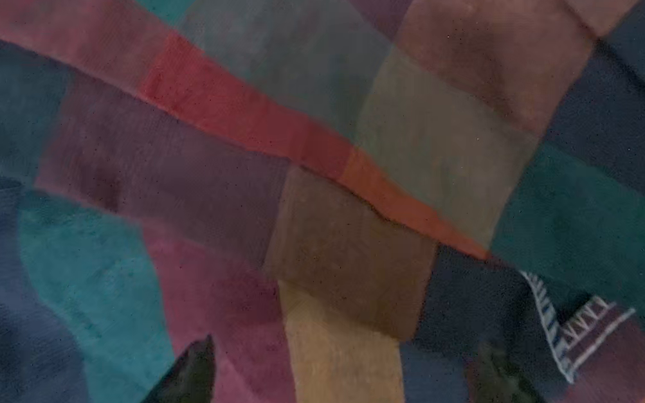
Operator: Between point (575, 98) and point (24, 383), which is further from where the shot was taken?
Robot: point (24, 383)
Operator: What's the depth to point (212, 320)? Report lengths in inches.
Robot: 5.5
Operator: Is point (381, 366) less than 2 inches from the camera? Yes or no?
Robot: No.
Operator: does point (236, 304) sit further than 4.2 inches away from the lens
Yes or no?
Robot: Yes.
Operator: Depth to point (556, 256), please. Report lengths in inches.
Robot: 5.0
